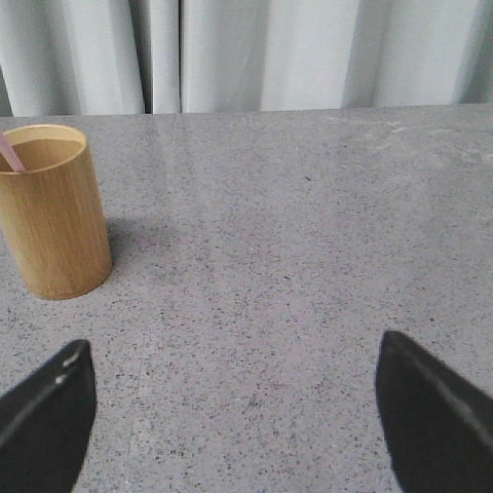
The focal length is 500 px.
[INFO] approach-axis distance from the jaw tips to the bamboo holder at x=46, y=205: 26.4 cm
[INFO] L/R of the bamboo holder w.r.t. gripper: left
